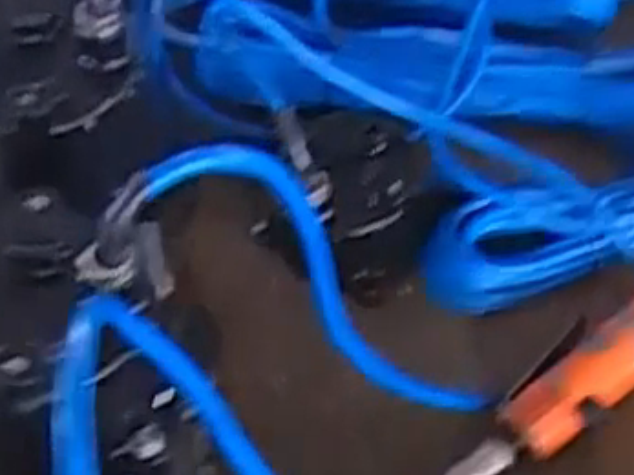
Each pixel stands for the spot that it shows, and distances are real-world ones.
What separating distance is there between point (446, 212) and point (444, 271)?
0.04m

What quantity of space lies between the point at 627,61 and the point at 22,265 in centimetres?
50.6

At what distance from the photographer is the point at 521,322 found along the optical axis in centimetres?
71.0

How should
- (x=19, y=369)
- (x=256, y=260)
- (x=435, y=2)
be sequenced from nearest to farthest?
(x=19, y=369)
(x=256, y=260)
(x=435, y=2)

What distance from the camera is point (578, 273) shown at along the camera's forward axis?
0.72 m

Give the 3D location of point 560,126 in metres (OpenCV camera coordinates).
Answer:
(0.163, -0.074, 0.802)

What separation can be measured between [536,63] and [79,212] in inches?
17.69

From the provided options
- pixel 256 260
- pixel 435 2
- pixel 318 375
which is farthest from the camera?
pixel 435 2

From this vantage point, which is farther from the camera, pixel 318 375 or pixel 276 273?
pixel 276 273

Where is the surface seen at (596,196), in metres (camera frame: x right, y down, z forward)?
(0.168, -0.025, 0.716)

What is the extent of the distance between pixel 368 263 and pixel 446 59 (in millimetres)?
173

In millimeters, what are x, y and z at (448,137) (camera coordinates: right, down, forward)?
(79, -60, 724)

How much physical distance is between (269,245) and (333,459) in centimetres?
14.0

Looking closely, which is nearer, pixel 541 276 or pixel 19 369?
pixel 19 369

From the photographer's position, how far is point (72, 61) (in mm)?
508

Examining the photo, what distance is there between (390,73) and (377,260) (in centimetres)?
15.5

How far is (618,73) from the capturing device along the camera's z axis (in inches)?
31.69

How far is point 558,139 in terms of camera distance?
2.601 feet

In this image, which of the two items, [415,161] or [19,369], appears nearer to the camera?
[19,369]

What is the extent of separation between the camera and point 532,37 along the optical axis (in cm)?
82.5

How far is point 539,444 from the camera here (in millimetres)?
622

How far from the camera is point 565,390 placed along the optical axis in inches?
24.72

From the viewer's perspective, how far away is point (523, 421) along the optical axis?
62.4 cm
